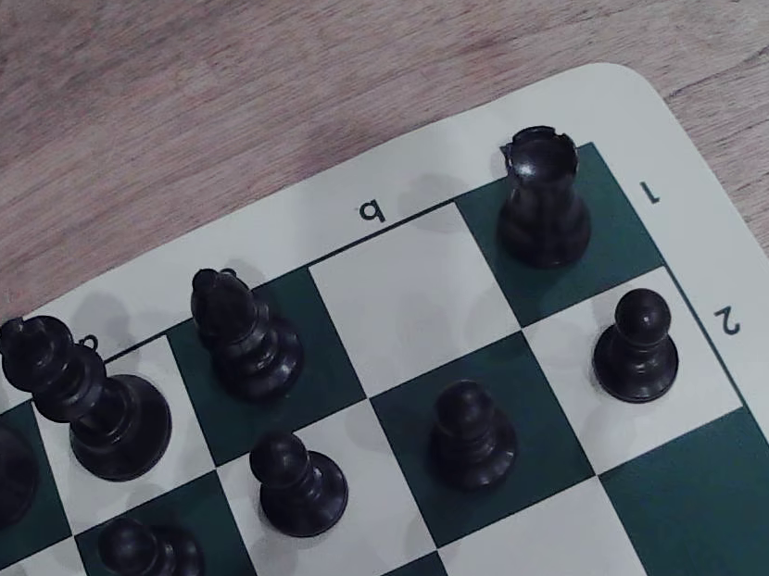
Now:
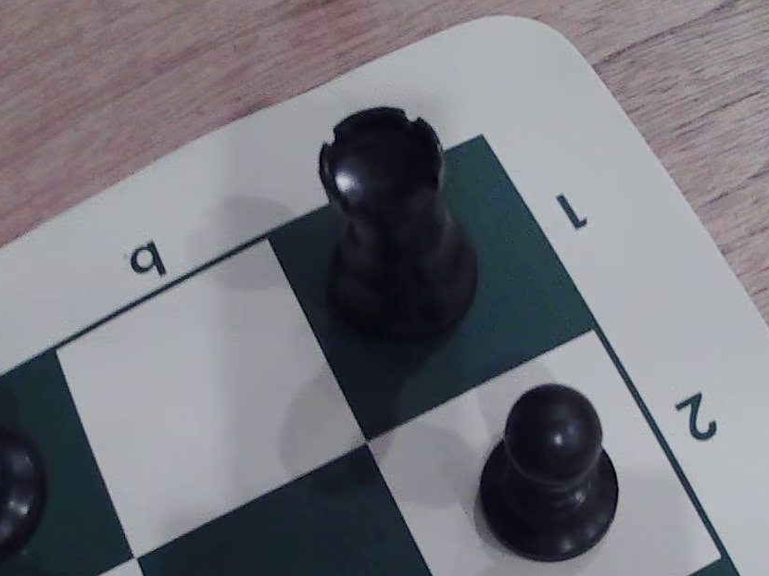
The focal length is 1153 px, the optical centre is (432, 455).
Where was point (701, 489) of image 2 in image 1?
[730, 363]
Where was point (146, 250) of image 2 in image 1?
[370, 205]
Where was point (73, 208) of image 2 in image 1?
[313, 175]
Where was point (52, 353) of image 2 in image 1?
[305, 268]
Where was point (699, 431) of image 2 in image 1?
[729, 328]
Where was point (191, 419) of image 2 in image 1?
[405, 313]
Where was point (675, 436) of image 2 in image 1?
[714, 331]
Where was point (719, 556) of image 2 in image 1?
[741, 405]
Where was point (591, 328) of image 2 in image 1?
[662, 265]
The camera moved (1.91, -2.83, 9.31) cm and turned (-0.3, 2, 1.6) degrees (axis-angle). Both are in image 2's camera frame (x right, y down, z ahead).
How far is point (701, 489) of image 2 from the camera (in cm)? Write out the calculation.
Same point in image 1: (730, 363)
Lens distortion: too large to triangulate
Estimated depth ~ 15.8 cm
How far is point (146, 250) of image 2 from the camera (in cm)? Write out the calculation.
Same point in image 1: (370, 205)
Lens distortion: too large to triangulate
Estimated depth ~ 17.5 cm
